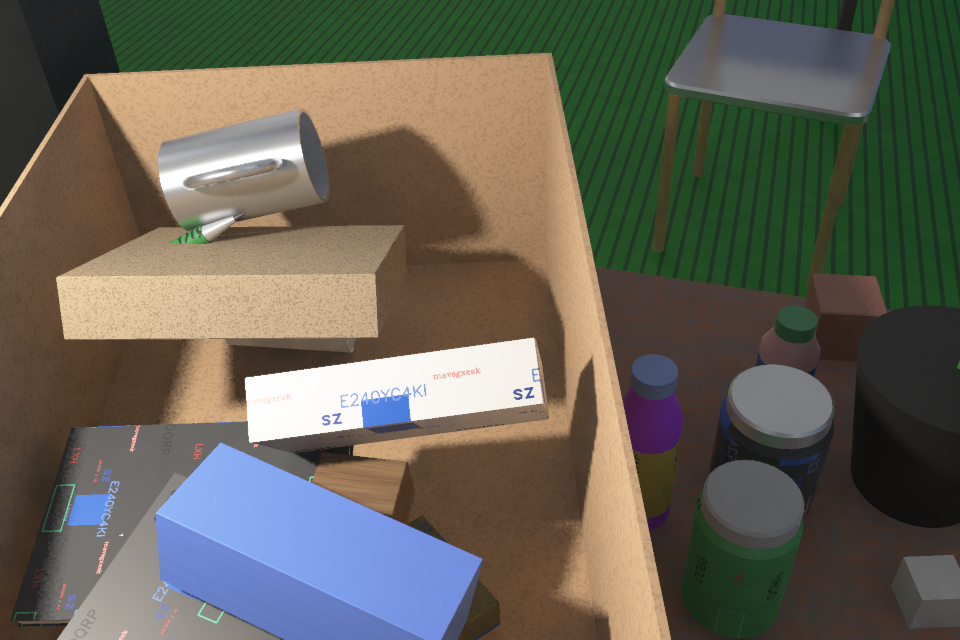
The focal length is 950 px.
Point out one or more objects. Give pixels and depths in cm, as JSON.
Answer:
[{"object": "cube", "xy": [843, 312], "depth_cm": 79.5}, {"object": "mug", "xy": [261, 169], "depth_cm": 67.6}]

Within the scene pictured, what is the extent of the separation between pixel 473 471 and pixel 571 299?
0.159 meters

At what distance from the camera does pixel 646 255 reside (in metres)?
2.384

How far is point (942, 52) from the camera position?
3185 millimetres

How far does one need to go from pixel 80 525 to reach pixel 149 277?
17.0cm

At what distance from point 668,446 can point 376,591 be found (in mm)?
244

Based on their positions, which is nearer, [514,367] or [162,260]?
[514,367]

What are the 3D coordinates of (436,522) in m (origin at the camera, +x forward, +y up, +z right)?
(0.708, -0.151, -0.032)

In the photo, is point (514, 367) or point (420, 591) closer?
point (420, 591)

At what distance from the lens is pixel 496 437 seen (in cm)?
77.1

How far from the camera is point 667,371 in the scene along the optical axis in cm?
62.3

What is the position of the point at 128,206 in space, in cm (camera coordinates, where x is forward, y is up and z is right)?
(89.1, 10.6, -32.9)

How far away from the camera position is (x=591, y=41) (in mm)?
3345

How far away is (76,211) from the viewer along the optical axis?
0.774 metres

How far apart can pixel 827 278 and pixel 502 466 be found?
0.334 m

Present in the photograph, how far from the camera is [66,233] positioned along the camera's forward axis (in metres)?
0.753

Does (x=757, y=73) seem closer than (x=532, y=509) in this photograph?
No

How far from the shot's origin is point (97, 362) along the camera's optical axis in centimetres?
80.2
